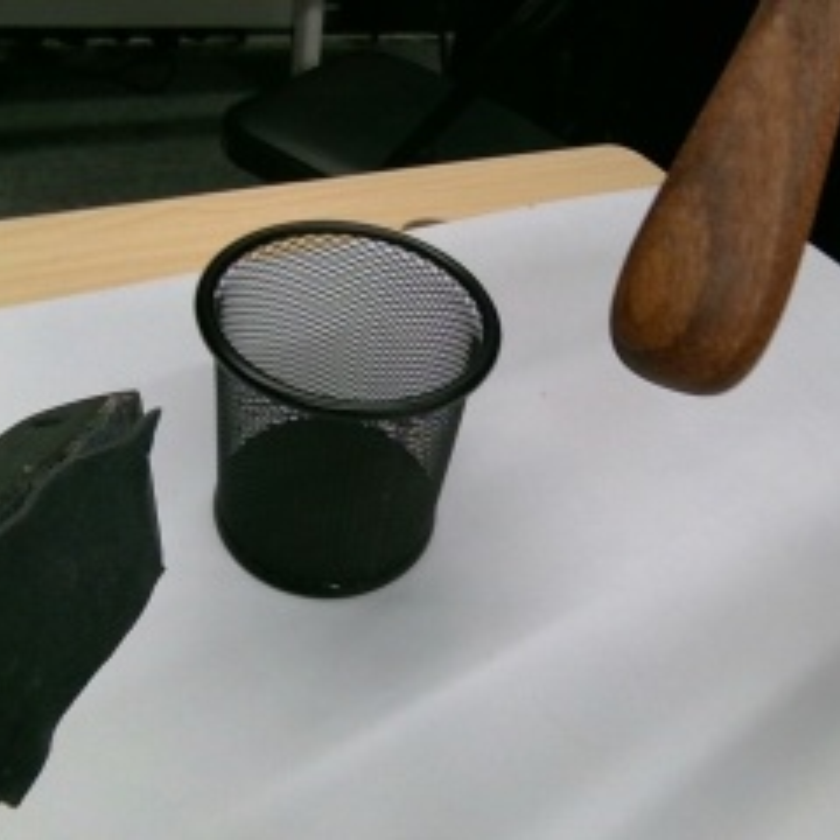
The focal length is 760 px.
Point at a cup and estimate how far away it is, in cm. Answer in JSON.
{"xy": [348, 421], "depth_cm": 20.2}
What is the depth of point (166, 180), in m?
1.58
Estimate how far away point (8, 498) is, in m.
0.07
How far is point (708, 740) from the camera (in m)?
0.26
